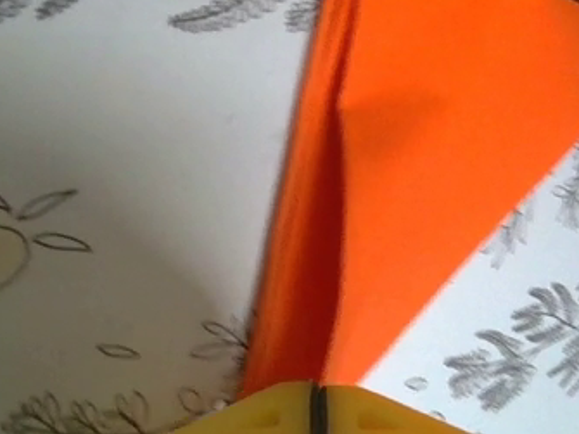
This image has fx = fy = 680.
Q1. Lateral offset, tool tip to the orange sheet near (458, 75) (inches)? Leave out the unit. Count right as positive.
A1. 1.0

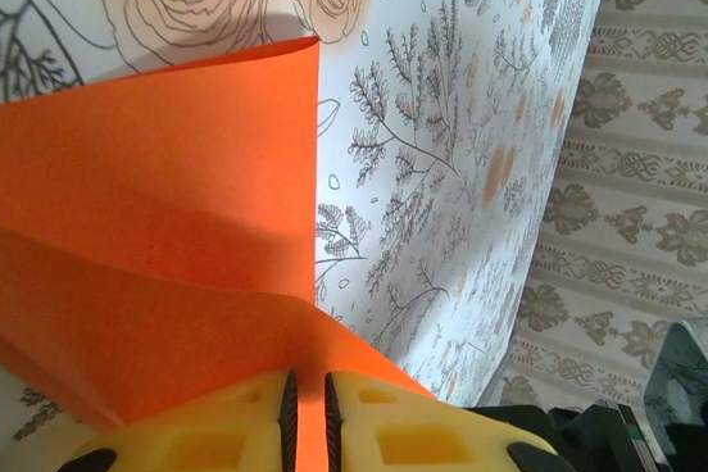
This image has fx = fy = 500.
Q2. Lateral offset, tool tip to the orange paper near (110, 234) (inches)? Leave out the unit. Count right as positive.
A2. -1.2

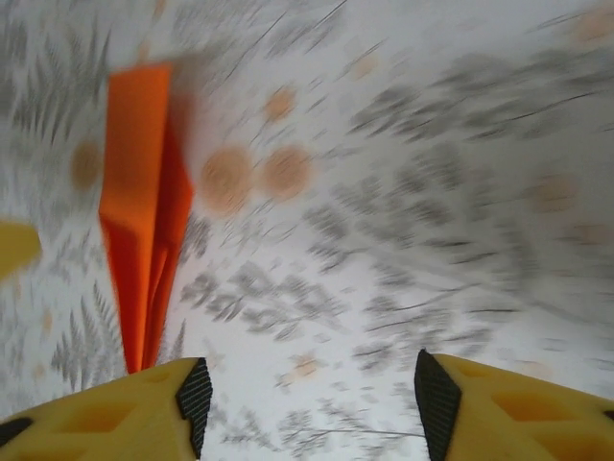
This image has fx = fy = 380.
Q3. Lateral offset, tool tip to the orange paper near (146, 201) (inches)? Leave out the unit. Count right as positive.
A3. -3.8

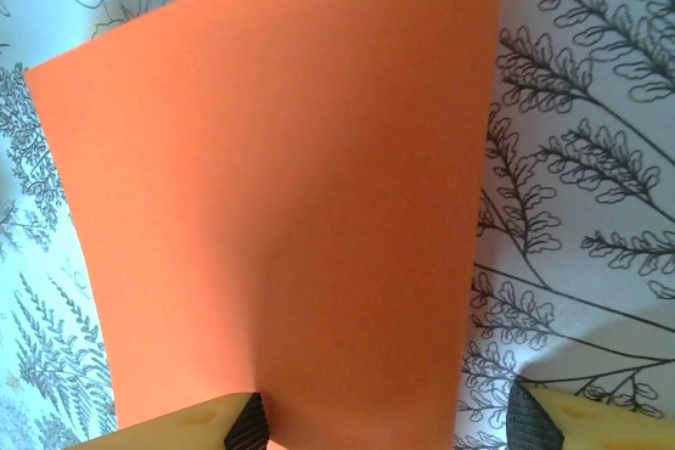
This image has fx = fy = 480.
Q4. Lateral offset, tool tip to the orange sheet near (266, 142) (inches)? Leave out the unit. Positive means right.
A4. -0.9

